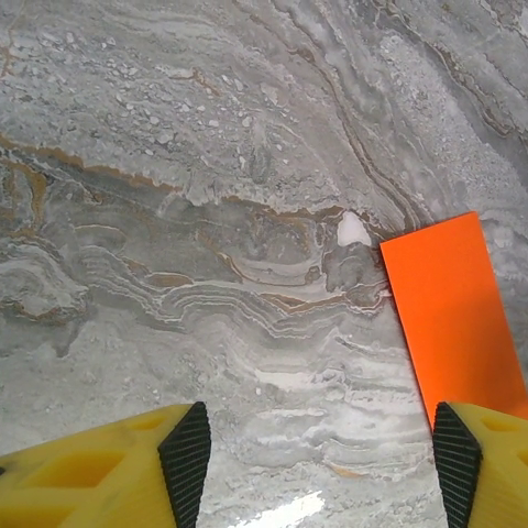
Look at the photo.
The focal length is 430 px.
How far away is the paper at column 453, row 314 from the hand's fingertips?
about 174 millimeters
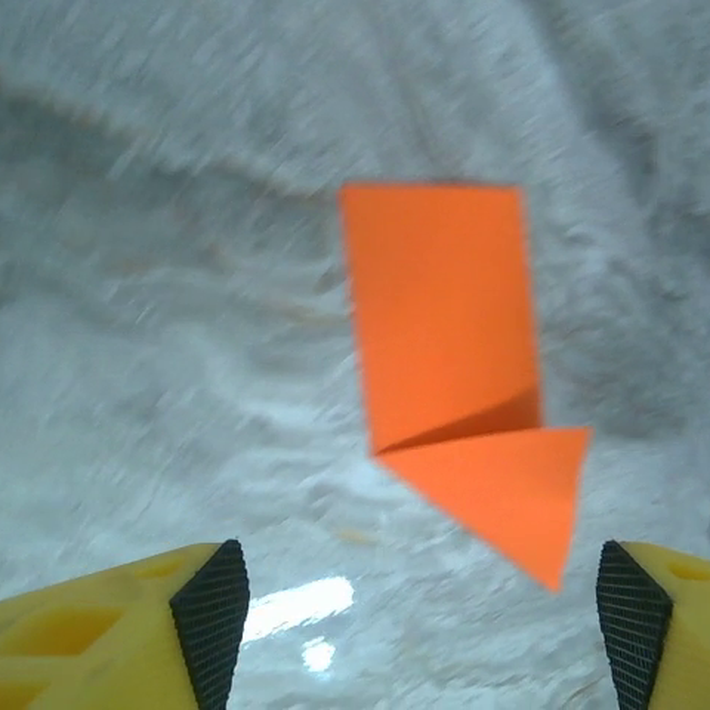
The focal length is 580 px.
How far away is the paper at column 451, row 355 from the hand's fingertips?
about 150 millimeters
